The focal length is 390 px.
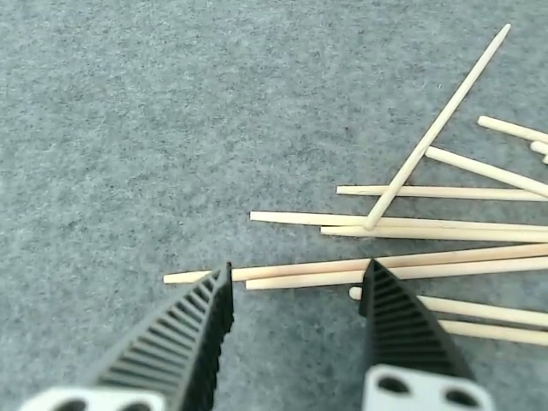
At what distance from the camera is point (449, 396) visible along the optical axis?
75 mm

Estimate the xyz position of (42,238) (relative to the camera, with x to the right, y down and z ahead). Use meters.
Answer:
(-0.123, 0.018, 0.207)

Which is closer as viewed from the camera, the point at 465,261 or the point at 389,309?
the point at 389,309

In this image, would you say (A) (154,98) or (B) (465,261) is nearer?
(B) (465,261)

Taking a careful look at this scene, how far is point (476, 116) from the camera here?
0.228 m

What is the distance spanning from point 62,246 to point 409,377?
18.7cm

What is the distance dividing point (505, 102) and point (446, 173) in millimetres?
66

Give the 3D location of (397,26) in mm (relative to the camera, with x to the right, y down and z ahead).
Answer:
(86, -124, 268)

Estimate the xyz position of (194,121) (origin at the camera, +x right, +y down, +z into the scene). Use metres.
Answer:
(-0.048, -0.052, 0.238)

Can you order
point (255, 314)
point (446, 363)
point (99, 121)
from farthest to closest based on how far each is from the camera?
point (99, 121), point (255, 314), point (446, 363)

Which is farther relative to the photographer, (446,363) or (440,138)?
(440,138)

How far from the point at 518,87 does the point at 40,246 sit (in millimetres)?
289

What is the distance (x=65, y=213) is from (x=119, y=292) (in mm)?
59

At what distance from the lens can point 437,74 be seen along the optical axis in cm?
24.5

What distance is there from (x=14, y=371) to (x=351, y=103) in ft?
0.737

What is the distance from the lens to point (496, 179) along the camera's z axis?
0.207 meters

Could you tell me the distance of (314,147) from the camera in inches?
8.80

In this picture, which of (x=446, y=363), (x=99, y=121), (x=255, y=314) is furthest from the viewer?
(x=99, y=121)

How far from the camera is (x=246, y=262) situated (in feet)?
0.633

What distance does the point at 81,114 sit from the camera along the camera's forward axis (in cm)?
24.7

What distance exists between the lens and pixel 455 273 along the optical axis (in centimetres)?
18.4

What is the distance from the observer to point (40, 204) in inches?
8.55

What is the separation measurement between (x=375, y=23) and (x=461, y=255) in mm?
173
